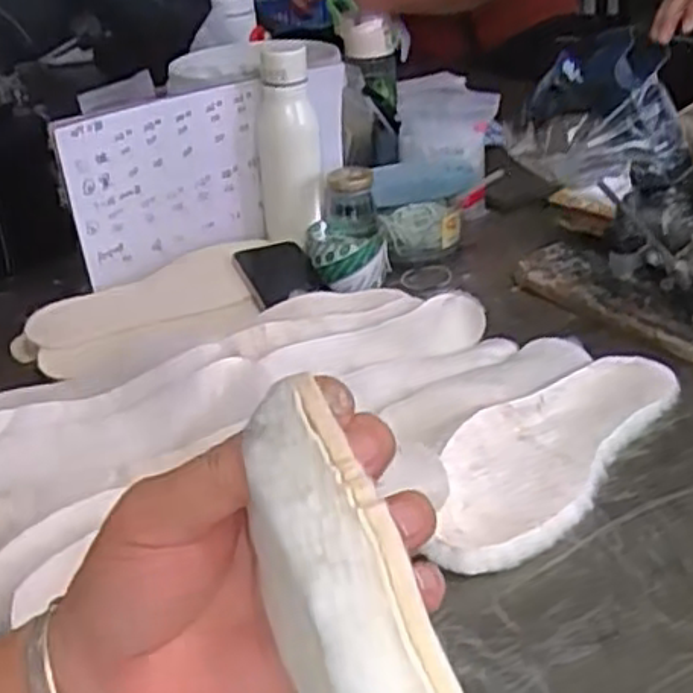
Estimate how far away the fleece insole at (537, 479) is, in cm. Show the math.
Opposite edges: (642, 356), (436, 563)
Actual span ≈ 21.5 cm
Span in pixels = √((642 − 436)² + (563 − 356)²) = 292 px
Focal length ≈ 910 px
Depth = focal length × actual span / span in pixels = 910 × 21.5 / 292 = 67.0 cm
